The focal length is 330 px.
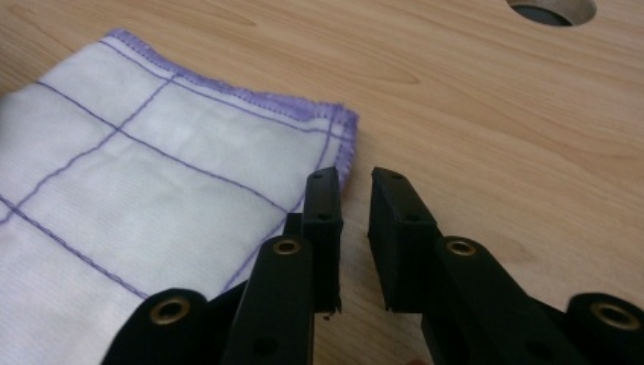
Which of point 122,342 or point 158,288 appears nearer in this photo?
point 122,342

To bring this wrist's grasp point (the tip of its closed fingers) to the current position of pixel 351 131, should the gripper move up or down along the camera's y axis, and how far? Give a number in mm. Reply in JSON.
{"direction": "up", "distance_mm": 27}

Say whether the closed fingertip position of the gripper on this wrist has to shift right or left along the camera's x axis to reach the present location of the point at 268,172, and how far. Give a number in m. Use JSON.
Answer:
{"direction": "left", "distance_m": 0.026}

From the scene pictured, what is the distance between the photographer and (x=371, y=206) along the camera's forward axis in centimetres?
9.9

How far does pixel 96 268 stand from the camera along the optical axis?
0.348 feet

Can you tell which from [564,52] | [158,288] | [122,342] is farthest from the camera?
[564,52]

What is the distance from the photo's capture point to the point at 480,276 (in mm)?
62

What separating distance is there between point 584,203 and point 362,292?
9.3 cm

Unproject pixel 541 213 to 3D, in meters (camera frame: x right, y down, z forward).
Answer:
(0.083, 0.012, 0.124)

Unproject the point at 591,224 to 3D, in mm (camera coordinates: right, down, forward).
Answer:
(100, 16, 121)

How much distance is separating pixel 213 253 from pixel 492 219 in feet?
0.33

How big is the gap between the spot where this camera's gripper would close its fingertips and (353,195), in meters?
0.006

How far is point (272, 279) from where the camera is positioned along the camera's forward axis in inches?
2.41

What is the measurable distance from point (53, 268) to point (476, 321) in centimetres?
12.6

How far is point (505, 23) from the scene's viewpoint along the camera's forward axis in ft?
0.61

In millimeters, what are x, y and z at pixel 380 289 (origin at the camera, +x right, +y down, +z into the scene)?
(20, 36, 110)

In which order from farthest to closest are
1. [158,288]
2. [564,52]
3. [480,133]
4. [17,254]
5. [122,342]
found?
1. [564,52]
2. [480,133]
3. [17,254]
4. [158,288]
5. [122,342]

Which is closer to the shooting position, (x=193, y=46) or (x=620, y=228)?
(x=620, y=228)

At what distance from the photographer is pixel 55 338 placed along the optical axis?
0.10 m

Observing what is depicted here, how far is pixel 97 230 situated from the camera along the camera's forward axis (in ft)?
0.37

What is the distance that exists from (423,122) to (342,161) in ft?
0.18

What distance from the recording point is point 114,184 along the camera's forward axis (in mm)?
123

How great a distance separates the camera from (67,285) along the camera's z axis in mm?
105

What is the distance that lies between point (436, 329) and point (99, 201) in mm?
119

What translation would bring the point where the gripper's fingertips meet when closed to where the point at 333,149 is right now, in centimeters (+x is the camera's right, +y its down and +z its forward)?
(-0.5, -1.8, 0.5)

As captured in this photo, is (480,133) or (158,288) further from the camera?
(480,133)
